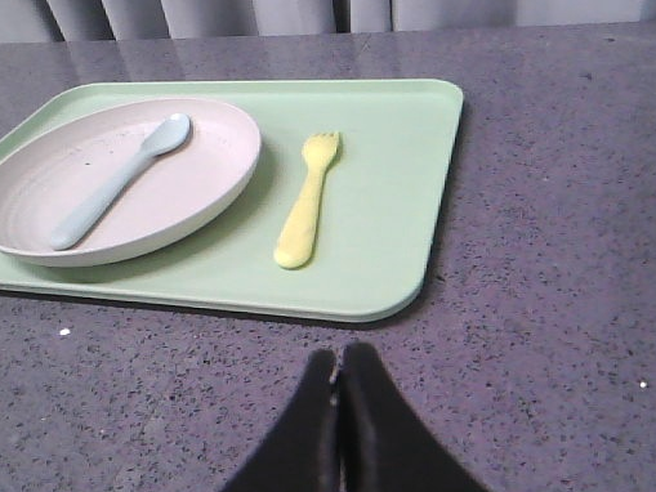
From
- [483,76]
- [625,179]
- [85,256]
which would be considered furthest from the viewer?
[483,76]

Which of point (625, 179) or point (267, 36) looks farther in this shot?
point (267, 36)

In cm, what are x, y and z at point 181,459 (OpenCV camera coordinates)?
(-6.5, 9.4, 28.7)

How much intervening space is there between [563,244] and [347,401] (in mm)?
296

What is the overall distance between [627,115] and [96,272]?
37.6cm

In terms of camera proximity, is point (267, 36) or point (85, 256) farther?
point (267, 36)

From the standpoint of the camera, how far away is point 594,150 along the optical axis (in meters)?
0.422

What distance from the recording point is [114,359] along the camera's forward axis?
0.340m

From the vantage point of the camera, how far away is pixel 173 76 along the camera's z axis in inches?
24.57

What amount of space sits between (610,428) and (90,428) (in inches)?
9.20

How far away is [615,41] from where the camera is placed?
1.776 ft

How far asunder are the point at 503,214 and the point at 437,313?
0.301 feet

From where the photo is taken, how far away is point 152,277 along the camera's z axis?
38.2 cm

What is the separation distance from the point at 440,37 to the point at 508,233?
0.301 metres

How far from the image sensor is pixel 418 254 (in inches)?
14.12

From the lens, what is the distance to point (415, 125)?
47.7 centimetres

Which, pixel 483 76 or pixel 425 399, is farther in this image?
pixel 483 76

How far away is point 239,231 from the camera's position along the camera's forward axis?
1.333 feet

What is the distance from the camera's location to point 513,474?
0.848 ft

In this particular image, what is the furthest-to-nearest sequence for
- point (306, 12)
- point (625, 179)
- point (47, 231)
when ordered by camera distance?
point (306, 12), point (47, 231), point (625, 179)

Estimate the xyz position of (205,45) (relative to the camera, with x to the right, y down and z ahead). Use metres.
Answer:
(-0.131, -0.215, 0.677)

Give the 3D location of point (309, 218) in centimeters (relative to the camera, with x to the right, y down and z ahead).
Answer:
(-1.1, -1.7, 39.8)

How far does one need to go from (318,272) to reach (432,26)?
1.215 feet
